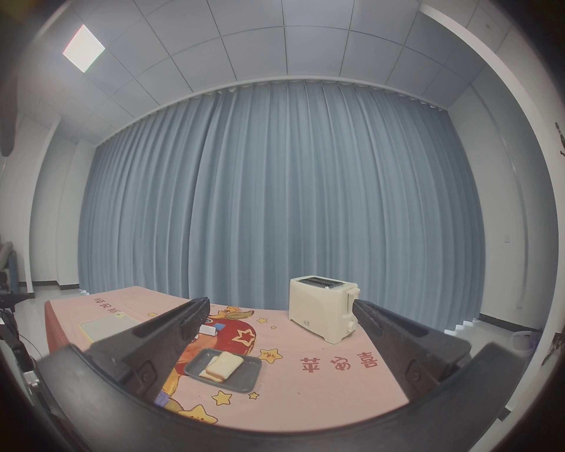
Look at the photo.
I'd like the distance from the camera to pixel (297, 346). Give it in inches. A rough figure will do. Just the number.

14

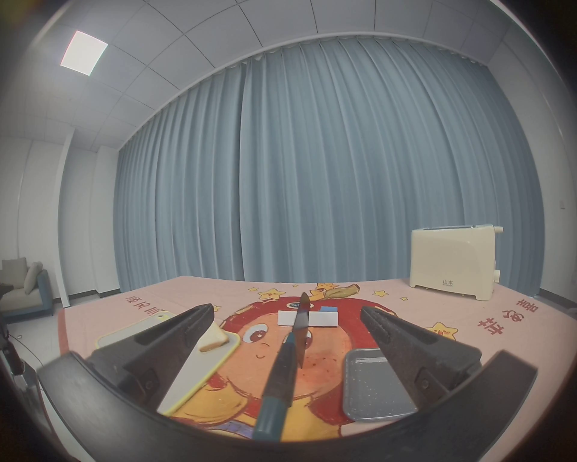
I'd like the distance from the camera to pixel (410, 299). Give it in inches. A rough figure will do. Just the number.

11

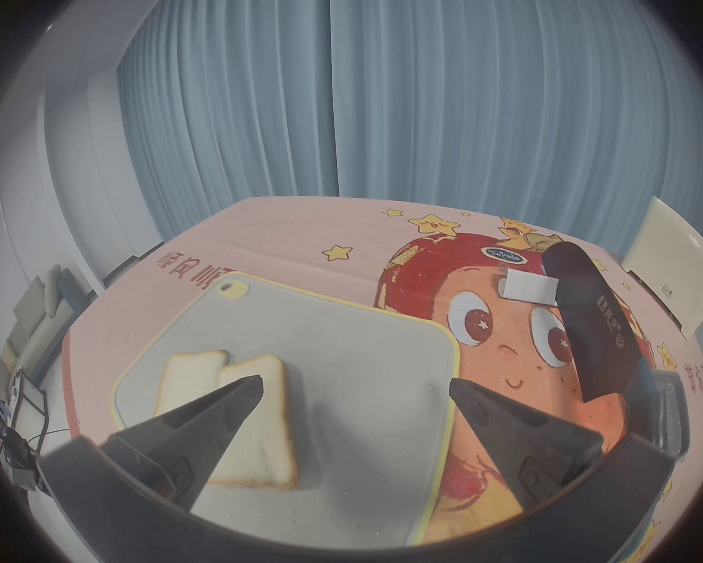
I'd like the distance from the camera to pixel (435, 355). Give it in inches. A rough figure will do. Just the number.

5

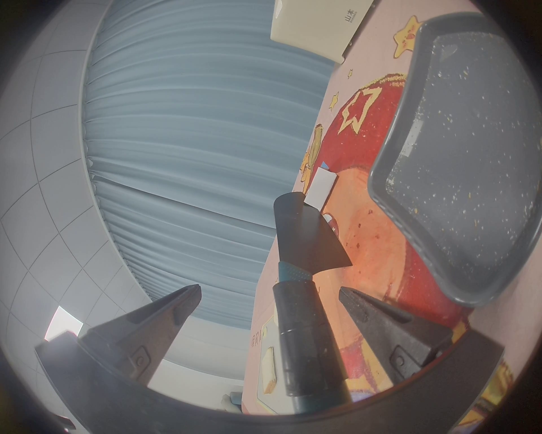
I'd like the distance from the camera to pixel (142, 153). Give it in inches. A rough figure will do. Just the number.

34

